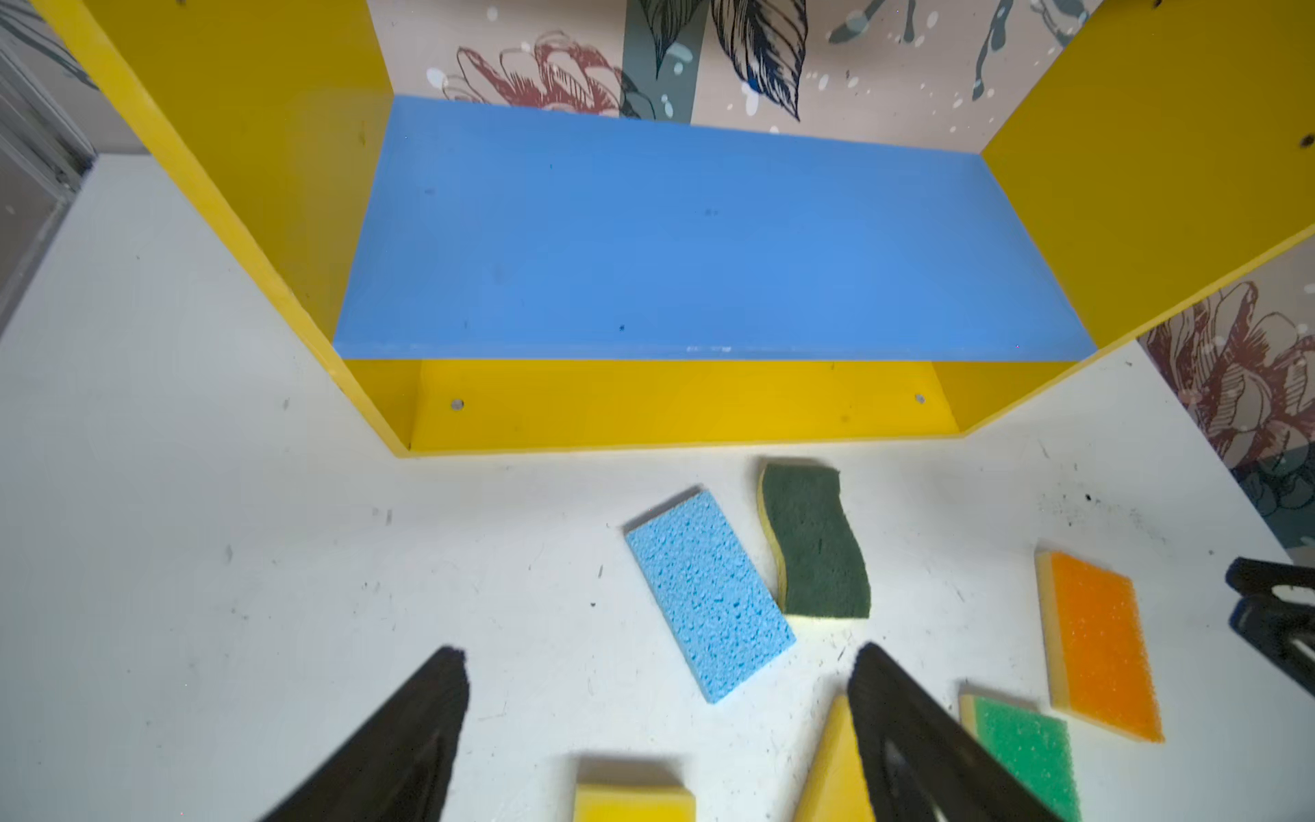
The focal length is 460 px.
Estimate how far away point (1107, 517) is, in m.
0.44
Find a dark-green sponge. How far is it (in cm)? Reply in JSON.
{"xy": [815, 546], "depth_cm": 35.6}
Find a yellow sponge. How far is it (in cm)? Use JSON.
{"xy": [829, 777], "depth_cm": 28.8}
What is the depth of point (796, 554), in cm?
35.1
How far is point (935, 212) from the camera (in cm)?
36.9
